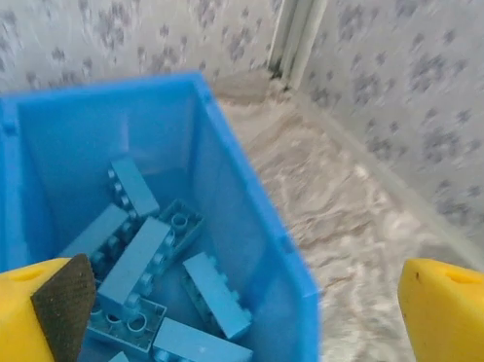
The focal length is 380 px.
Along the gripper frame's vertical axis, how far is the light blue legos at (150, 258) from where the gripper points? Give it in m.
down 0.12 m
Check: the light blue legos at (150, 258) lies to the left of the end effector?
yes
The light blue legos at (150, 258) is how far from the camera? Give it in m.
0.26 m
